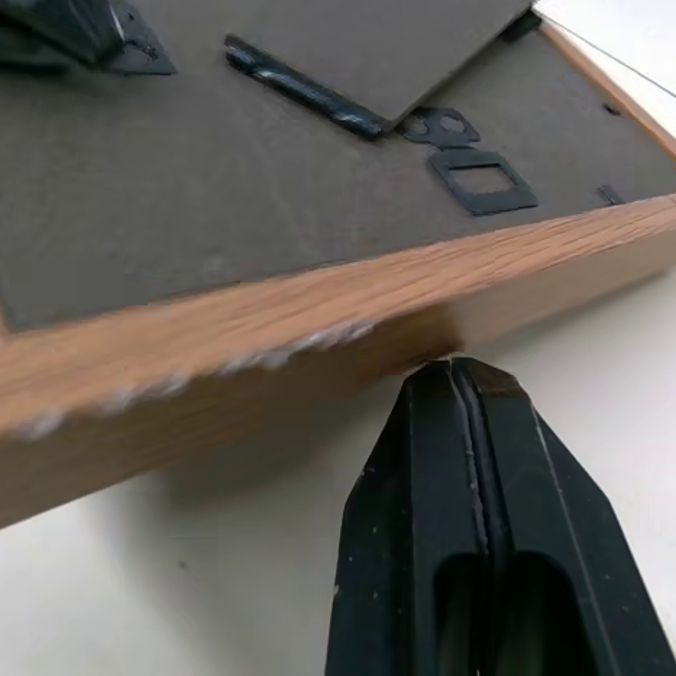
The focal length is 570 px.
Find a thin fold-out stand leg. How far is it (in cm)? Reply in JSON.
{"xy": [303, 87], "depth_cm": 10.9}
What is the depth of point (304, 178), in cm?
9.4
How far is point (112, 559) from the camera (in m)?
0.094
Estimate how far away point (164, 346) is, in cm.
6.0
